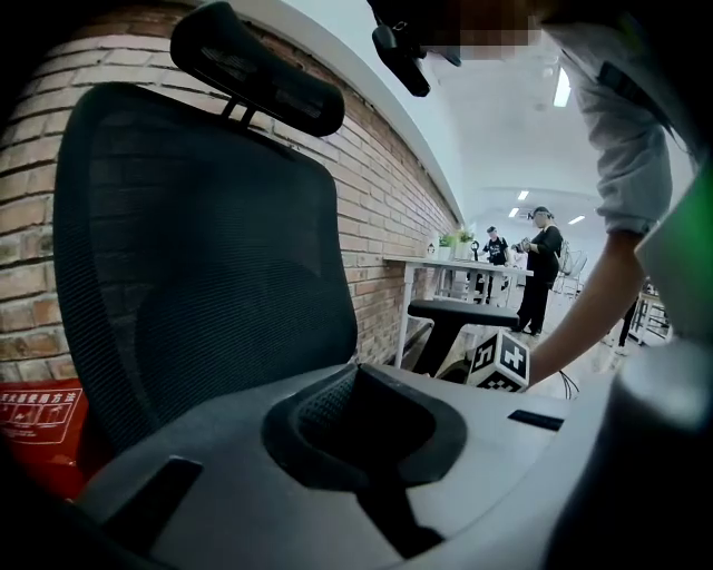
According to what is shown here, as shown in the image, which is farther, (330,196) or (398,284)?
(398,284)

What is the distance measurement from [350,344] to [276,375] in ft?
0.684

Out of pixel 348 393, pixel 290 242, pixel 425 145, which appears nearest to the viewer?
pixel 348 393

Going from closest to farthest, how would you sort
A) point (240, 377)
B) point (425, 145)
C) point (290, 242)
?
point (240, 377), point (290, 242), point (425, 145)

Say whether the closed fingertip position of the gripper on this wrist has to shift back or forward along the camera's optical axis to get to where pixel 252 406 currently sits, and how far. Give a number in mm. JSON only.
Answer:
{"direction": "back", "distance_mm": 59}

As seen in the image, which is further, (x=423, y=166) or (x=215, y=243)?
(x=423, y=166)

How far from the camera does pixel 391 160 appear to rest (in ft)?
2.593

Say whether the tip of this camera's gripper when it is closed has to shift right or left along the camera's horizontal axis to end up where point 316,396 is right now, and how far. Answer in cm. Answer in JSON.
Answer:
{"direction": "left", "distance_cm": 2.5}

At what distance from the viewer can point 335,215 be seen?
0.452m

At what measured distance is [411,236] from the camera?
107.3 cm

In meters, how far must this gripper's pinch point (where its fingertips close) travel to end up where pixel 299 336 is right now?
0.238

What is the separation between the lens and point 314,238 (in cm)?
38.7

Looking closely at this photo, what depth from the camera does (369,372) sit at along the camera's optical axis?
0.090 m

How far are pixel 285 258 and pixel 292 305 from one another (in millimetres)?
93

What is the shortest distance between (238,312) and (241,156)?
0.294 meters

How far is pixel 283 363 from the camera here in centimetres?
27.5

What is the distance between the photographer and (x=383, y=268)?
0.854m

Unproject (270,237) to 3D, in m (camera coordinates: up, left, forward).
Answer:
(0.081, 0.159, 0.296)

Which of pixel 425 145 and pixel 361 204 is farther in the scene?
pixel 425 145

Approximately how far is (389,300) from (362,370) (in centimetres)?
87.6

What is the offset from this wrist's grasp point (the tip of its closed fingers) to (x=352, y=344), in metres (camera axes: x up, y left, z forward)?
(-0.121, 0.010, 0.324)

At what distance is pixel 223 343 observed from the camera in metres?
0.201

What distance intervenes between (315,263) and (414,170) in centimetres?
110.8

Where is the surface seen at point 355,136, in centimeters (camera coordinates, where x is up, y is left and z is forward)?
(60.8, -1.1, 57.9)

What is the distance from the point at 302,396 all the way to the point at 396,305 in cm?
100.8

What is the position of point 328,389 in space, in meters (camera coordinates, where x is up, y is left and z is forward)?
(-0.055, 0.013, 0.075)

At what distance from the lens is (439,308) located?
0.363 meters
